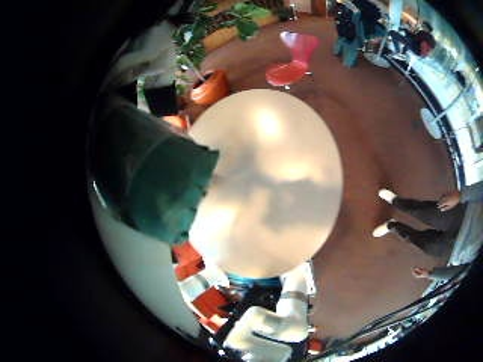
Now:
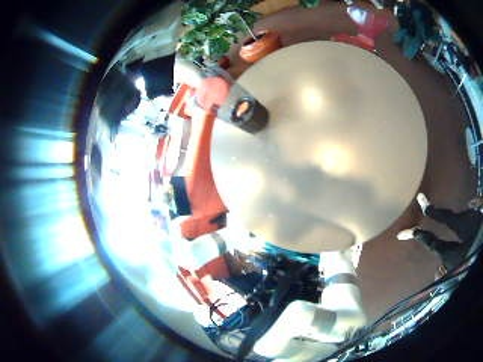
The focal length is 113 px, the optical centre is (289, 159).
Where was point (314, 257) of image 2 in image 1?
[277, 280]
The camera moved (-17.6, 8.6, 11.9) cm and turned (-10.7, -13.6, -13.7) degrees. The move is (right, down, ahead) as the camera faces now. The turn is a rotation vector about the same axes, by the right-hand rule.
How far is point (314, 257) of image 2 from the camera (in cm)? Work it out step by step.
Same point in image 1: (277, 280)
Lens distortion: too large to triangulate
Depth ~ 34.6 cm
